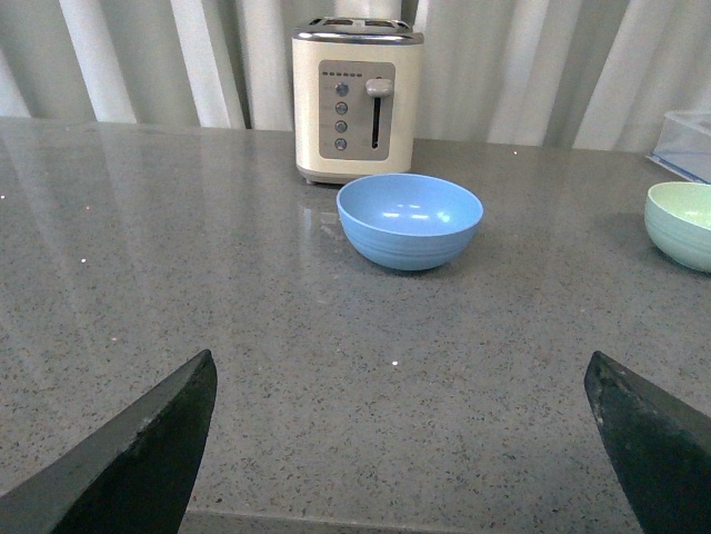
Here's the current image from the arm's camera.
Prompt: For my depth test, please say which of pixel x=467, y=477 and pixel x=541, y=149 is the farther object.
Response: pixel x=541, y=149

Prompt: camera to pixel x=533, y=307 longer than camera to pixel x=184, y=249? Reply YES or NO.
Response: NO

Prompt: Could you check which is nearer to the camera, pixel x=616, y=397 or pixel x=527, y=228?
Response: pixel x=616, y=397

